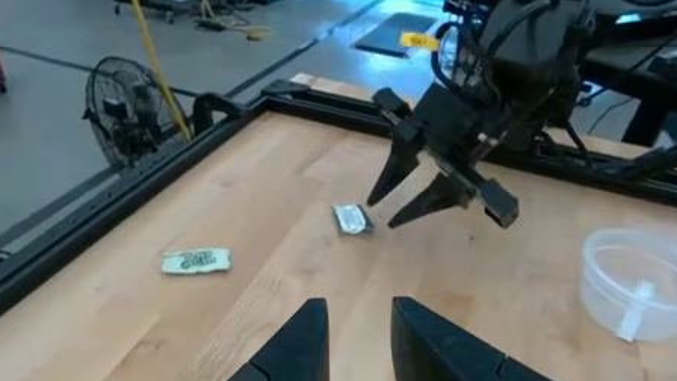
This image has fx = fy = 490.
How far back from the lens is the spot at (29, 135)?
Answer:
240.0 centimetres.
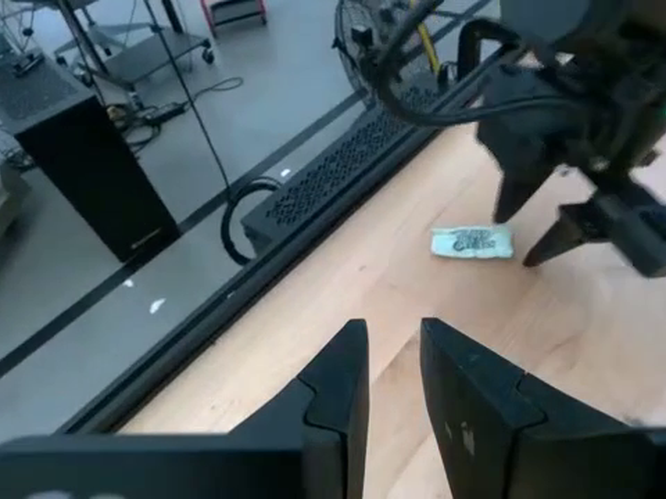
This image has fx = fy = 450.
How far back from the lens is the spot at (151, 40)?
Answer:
276.3 centimetres.
